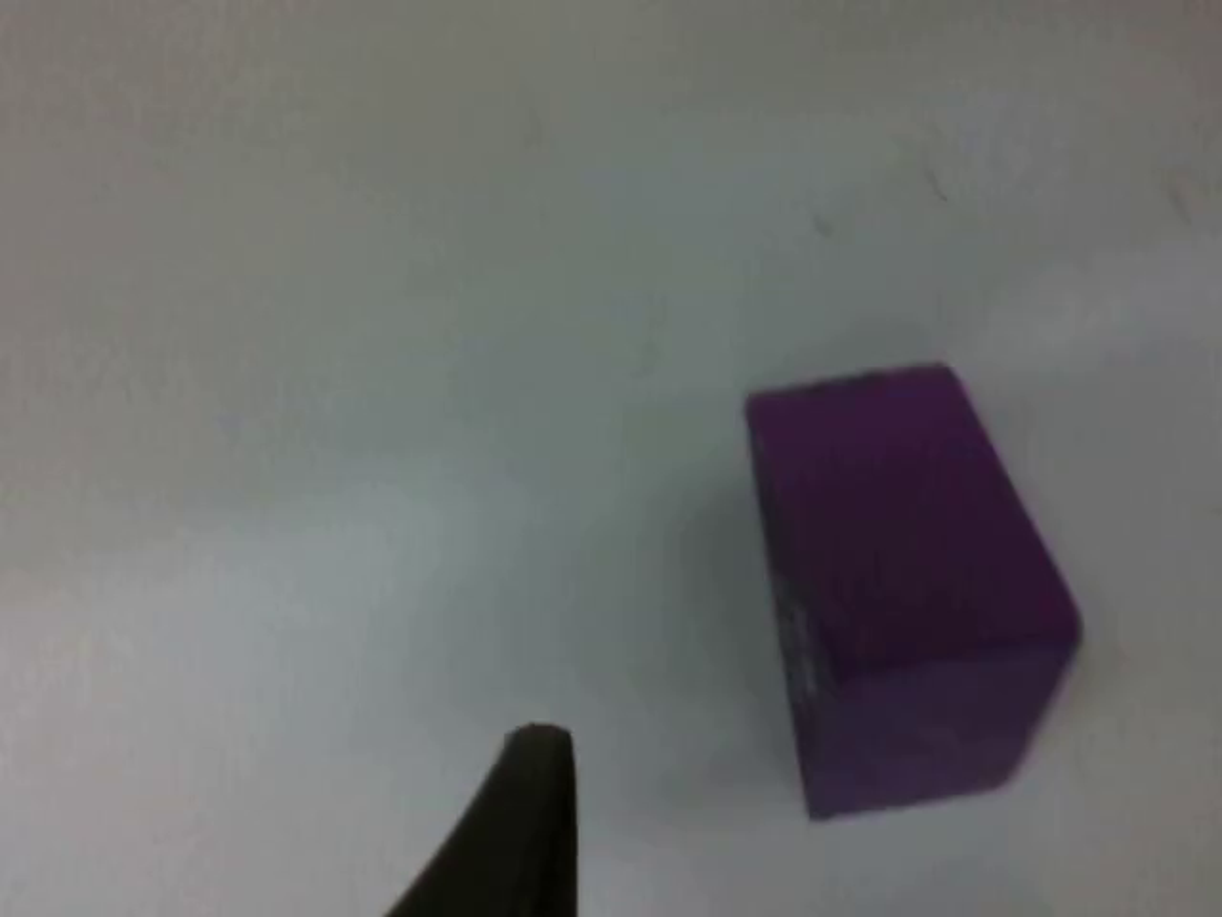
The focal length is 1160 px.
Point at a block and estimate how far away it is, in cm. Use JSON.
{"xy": [898, 583], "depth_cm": 13.7}
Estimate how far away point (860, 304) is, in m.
0.159
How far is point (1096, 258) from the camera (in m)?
0.163
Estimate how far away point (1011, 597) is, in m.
0.134
